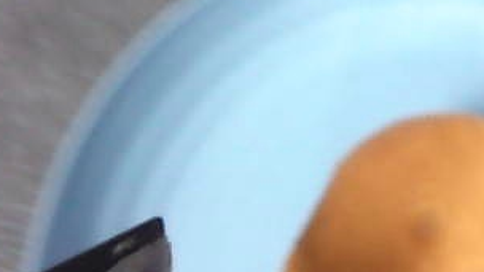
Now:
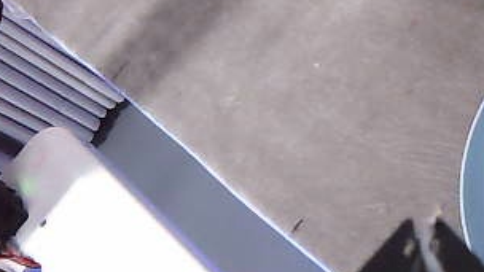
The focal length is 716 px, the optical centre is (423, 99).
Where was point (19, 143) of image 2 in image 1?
out of view
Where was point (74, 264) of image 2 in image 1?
out of view
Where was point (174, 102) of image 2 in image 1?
out of view
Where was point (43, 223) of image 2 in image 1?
out of view
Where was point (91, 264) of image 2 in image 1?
out of view
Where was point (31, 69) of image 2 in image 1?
out of view
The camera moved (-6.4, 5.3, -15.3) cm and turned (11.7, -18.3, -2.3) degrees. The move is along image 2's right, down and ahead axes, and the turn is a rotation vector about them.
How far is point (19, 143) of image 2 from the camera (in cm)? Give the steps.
Match in image 1: out of view, so can't triangulate
Depth ~ 151.5 cm
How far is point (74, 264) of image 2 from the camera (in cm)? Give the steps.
Match in image 1: out of view, so can't triangulate
Depth ~ 46.2 cm
